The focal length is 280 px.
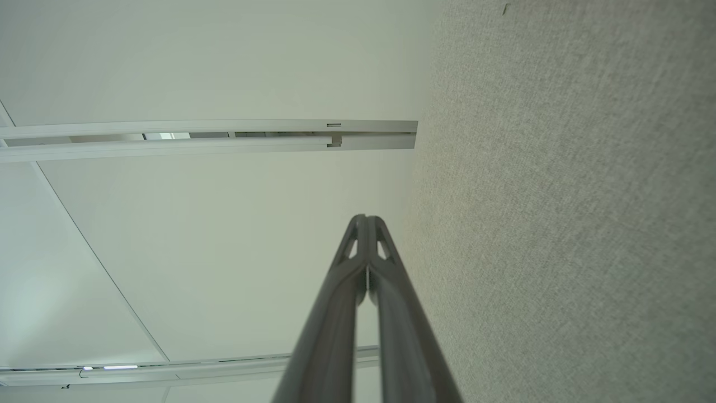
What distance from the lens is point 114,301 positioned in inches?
23.52

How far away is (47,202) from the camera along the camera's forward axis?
0.459 meters

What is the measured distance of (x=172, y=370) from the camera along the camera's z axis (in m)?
0.738

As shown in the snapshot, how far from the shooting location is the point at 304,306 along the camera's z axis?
66.7 centimetres

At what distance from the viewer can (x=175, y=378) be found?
753 millimetres
